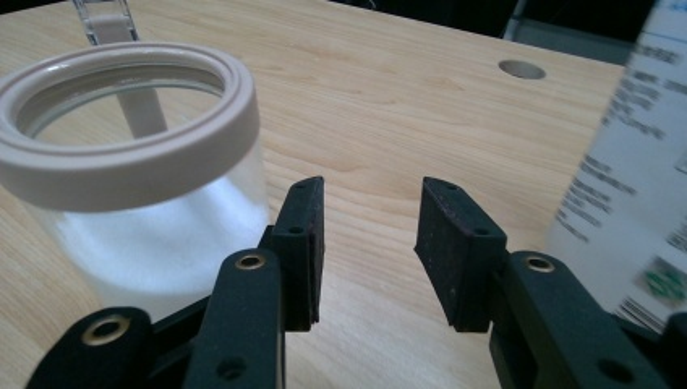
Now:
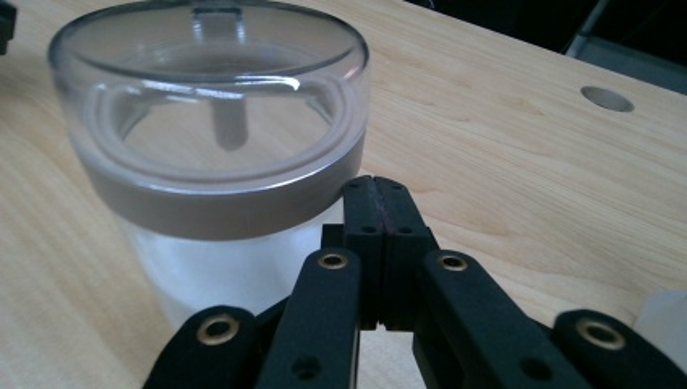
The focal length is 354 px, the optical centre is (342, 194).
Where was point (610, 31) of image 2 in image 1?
[539, 13]
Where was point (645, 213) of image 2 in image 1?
[554, 163]
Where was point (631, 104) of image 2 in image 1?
[543, 72]
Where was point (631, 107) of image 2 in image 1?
[543, 74]
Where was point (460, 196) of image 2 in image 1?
[385, 170]
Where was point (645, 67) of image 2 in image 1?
[575, 42]
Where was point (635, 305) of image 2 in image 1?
[543, 241]
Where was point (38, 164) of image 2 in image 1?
out of view
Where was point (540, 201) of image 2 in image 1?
[459, 165]
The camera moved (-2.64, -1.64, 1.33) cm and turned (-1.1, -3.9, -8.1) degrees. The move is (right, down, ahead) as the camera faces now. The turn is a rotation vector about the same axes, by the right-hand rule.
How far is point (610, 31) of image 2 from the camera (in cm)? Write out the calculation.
Match in image 1: (539, 13)
Lens distortion: small
Corrected for the turn = (539, 13) rotated by (1.1, 3.9, 8.1) degrees = (600, 29)
Parallax in x = 600 - 610 = -10 px
Pixels from centre = 600 - 342 = 258 px
Depth = (focal length × move right - pixels from centre × move ahead) / parallax = (354 × (-2.64) - 258 × 1.33) / (-10) = (-934.56 - 343.14) / (-10) = -1277.7 / (-10) = 127.8 cm
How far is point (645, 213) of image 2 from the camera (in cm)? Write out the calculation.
Match in image 1: (554, 163)
Lens distortion: small
Corrected for the turn = (554, 163) rotated by (1.1, 3.9, 8.1) degrees = (591, 188)
Parallax in x = 591 - 645 = -54 px
Pixels from centre = 591 - 342 = 249 px
Depth = (focal length × move right - pixels from centre × move ahead) / parallax = (354 × (-2.64) - 249 × 1.33) / (-54) = (-934.56 - 331.17) / (-54) = -1265.73 / (-54) = 23.4 cm
